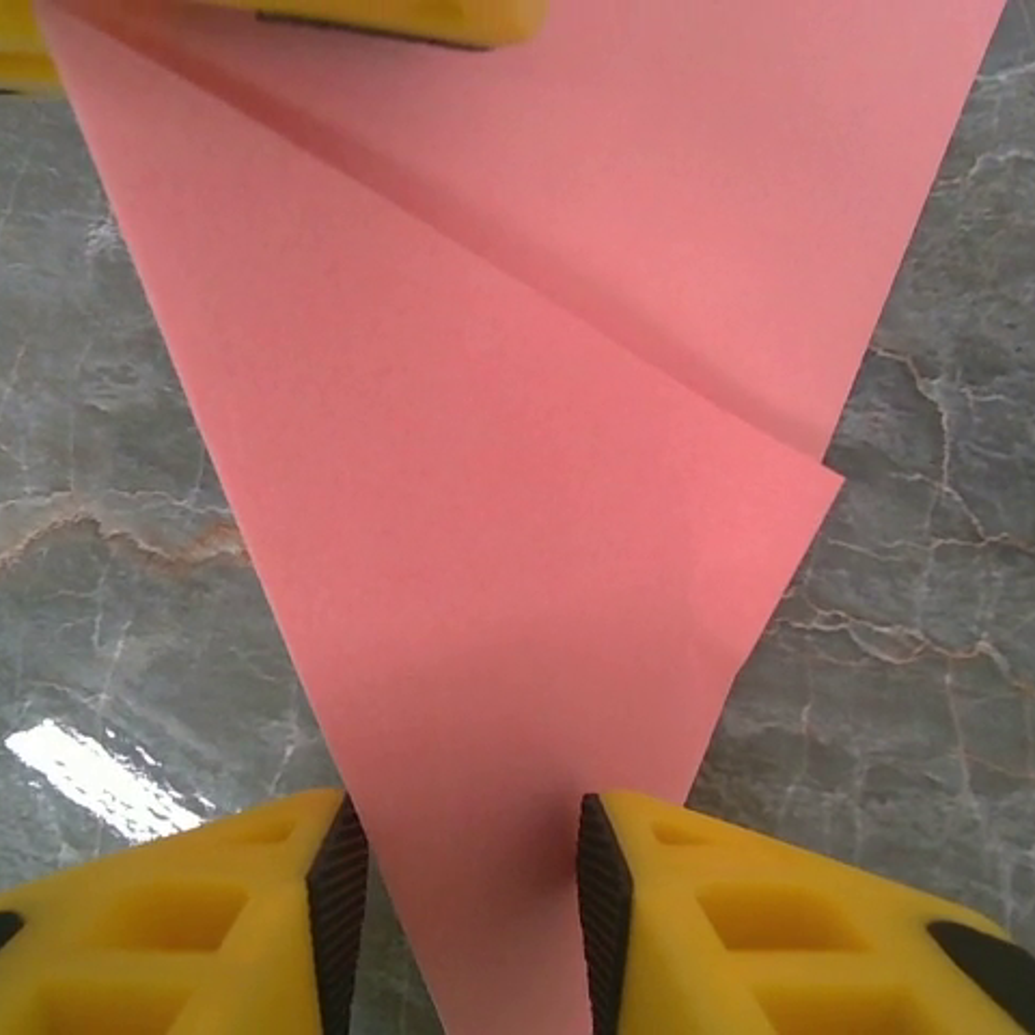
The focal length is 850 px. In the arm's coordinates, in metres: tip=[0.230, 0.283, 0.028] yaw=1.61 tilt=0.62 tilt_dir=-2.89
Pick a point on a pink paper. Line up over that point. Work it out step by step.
Pink paper: at (529, 550)
Spot straight below the gripper: (487, 811)
Error right in the picture ≈ 0.005 m
Error up in the picture ≈ 0.032 m
Picture right, in the arm's axes = (cos(yaw), sin(yaw)) = (cos(1.61), sin(1.61)) = (-0.039, 0.999)
Picture up, in the arm's axes = (-sin(yaw), cos(yaw)) = (-0.999, -0.039)
Move = error right · picture right + error up · picture up = 0.005 · (-0.039, 0.999) + 0.032 · (-0.999, -0.039) = (-0.032, 0.004) m
New position = tip + move = (0.230, 0.283) + (-0.032, 0.004) = (0.198, 0.287) m
Distance to move = √((-0.032)² + 0.004²) = 0.032 m
Lined up before the move (within 0.02 m)? 0.032 ≥ 0.02, so no
